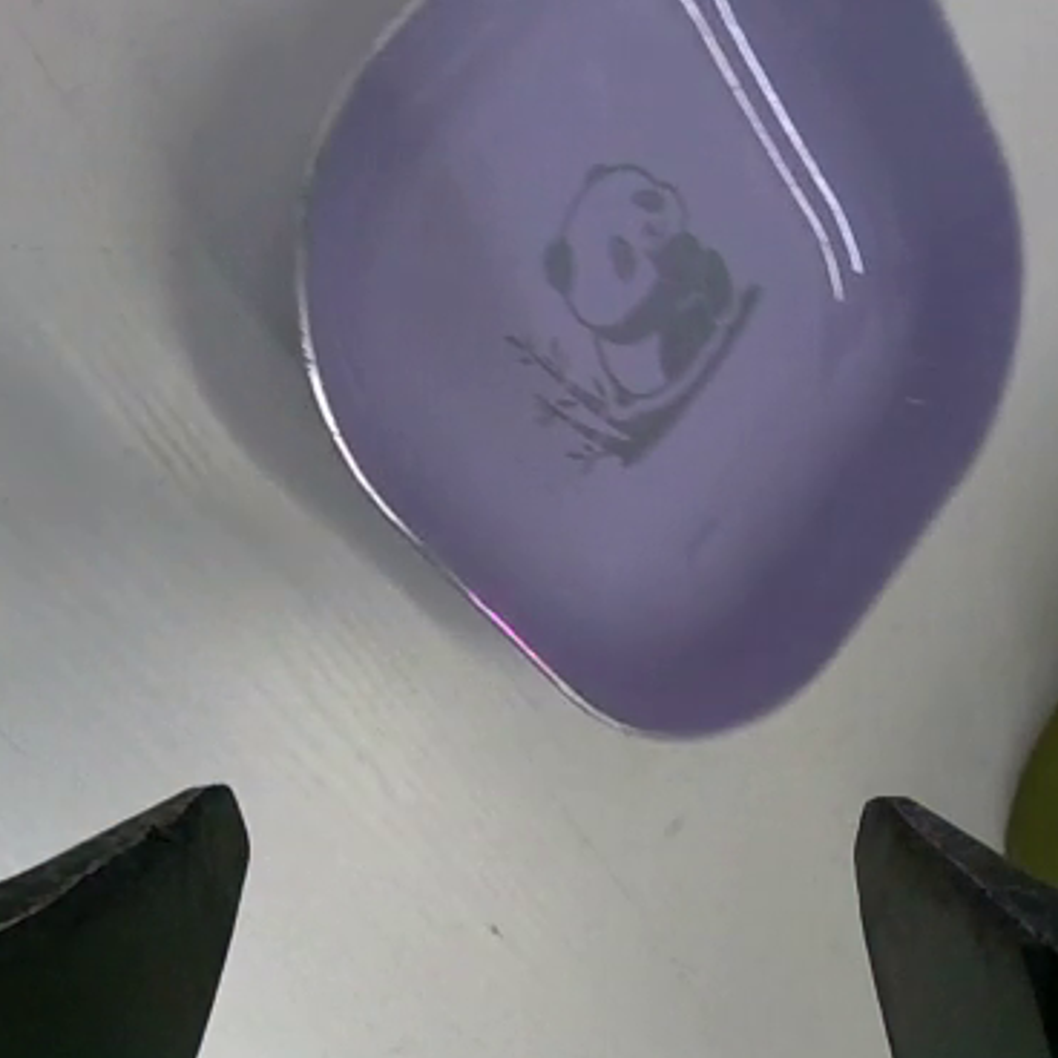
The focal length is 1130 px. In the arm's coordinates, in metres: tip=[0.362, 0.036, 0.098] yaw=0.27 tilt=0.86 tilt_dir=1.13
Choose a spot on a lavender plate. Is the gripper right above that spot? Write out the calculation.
Lavender plate: pixel (659, 271)
Spot straight below the gripper: (307, 692)
Offset right in the image ≈ 0.078 m
Offset up in the image ≈ 0.077 m
Image right, in the arm's axes = (cos(yaw), sin(yaw)) = (cos(0.27), sin(0.27)) = (0.964, 0.267)
Image up, in the arm's axes = (-sin(yaw), cos(yaw)) = (-0.267, 0.964)
Move = offset right · image right + offset up · image up = 0.078 · (0.964, 0.267) + 0.077 · (-0.267, 0.964) = (0.055, 0.095) m
New position = tip + move = (0.362, 0.036) + (0.055, 0.095) = (0.417, 0.131) m
Length of the move = √(0.055² + 0.095²) = 0.110 m
Lined up (within 0.02 m)? 0.110 ≥ 0.02, so no
